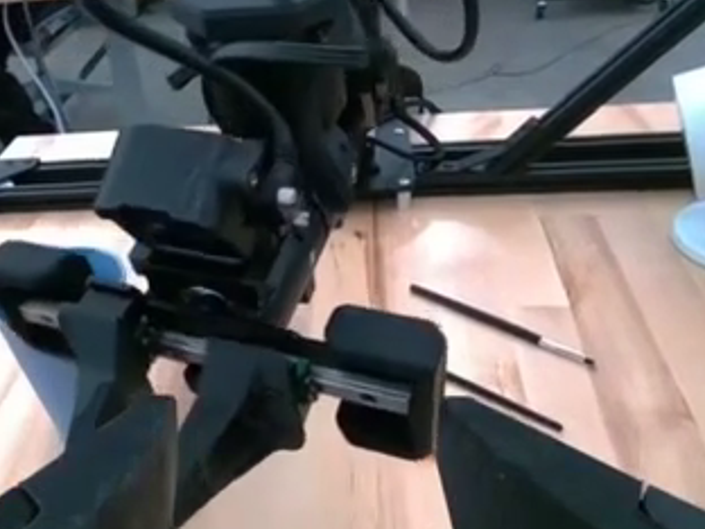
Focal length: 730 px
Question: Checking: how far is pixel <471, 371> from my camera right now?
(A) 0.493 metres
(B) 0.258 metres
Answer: (A)

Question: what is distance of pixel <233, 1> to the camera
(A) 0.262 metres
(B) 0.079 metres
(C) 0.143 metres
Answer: (A)

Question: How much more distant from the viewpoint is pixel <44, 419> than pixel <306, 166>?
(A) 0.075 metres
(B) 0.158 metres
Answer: (B)

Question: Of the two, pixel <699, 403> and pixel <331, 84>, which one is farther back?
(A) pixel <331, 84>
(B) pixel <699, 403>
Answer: (B)

